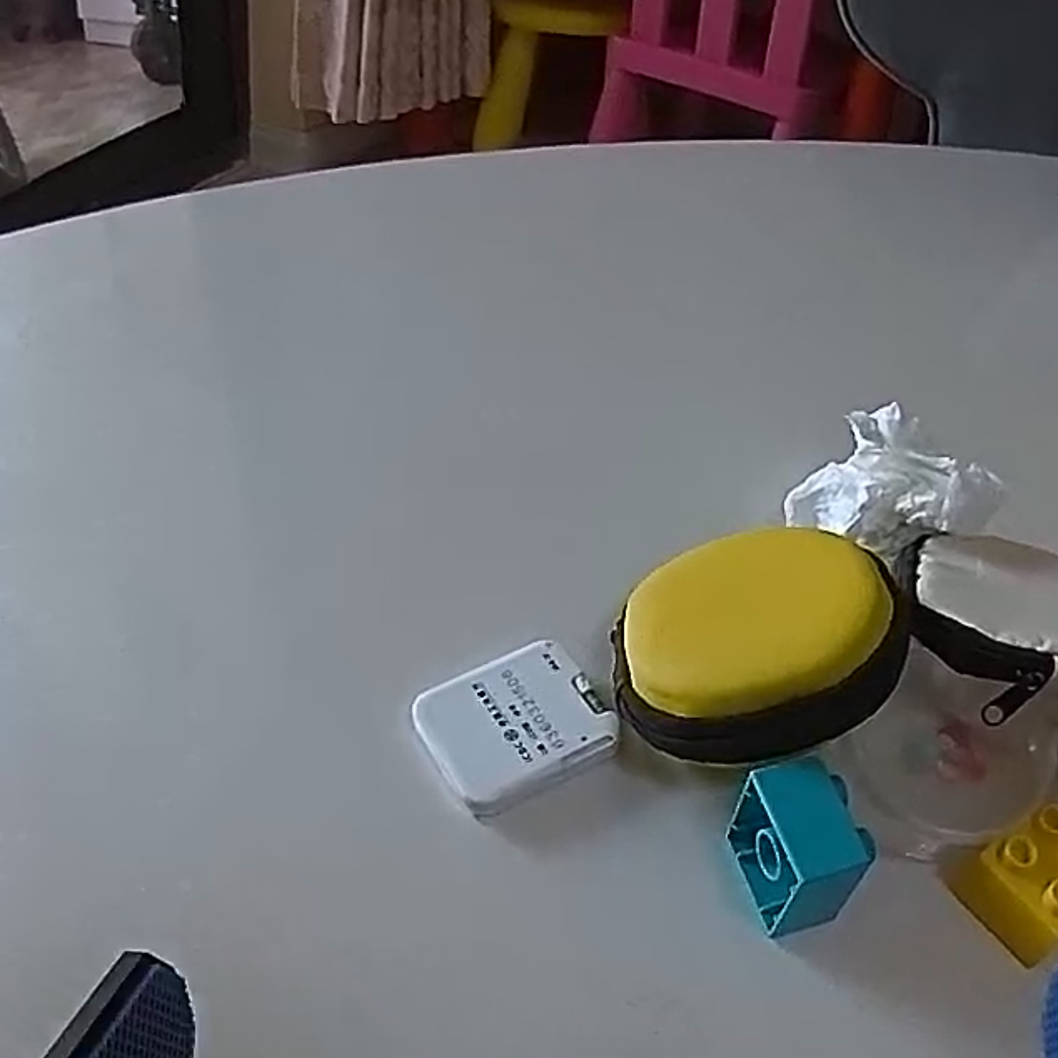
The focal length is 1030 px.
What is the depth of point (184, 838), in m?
0.247
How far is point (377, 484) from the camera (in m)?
0.335
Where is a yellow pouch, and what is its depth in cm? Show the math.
Position in the image: (753, 648)
Endpoints: (616, 689), (905, 601)
Size in the image = √((905 - 616)² + (689 - 601)²) = 302 px
Real size ≈ 7.8 cm
Distance = focal length · real size / size in the image = 1030 · 7.8 / 302 = 26.6 cm
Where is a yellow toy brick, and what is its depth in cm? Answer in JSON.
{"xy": [1040, 875], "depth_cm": 24.5}
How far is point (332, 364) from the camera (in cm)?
37.3
